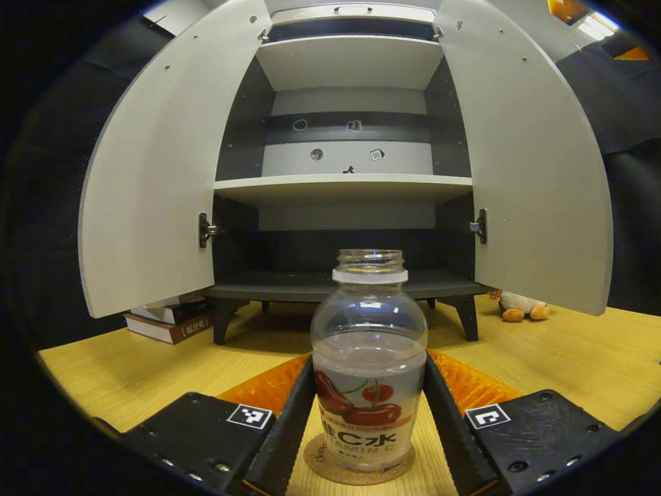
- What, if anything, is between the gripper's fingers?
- A clear plastic bottle with red fruit on its label is between the fingers.
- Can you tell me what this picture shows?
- A gripper with black and orange fingers is at a clear bottle on a wooden surface, in front of a small cabinet with its pale doors open, with books and a soft toy nearby.
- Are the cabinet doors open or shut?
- Wide open
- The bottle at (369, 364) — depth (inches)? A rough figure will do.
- 4 inches
